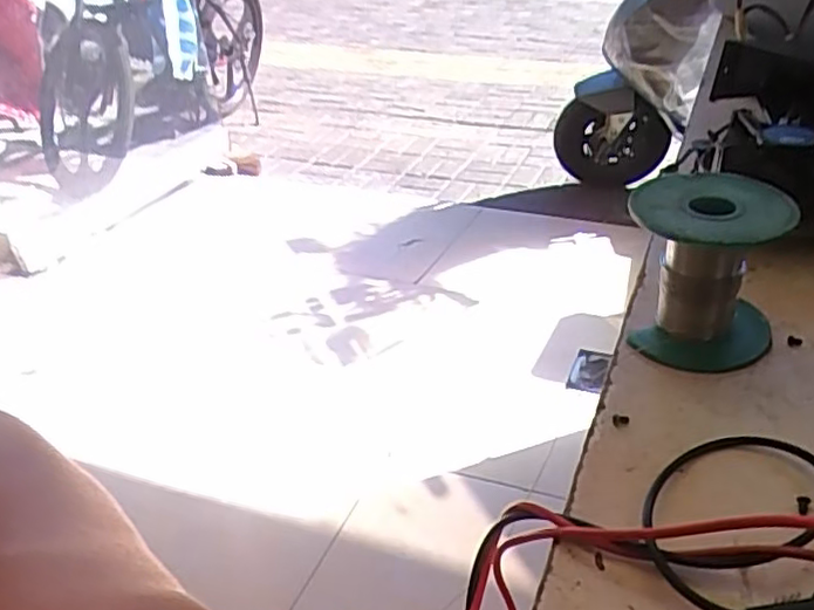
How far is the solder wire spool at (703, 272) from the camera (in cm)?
33.1
